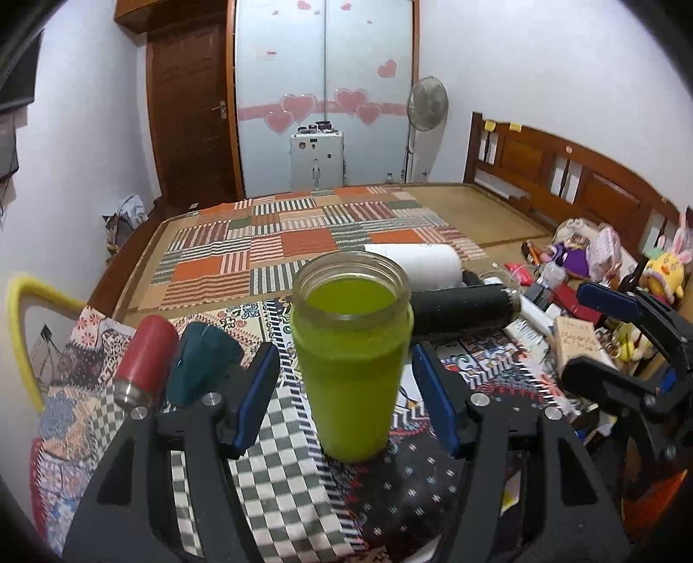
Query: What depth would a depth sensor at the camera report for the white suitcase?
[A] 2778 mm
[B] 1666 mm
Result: [B]
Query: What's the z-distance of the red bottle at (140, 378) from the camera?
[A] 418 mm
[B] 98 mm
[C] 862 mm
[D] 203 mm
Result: [D]
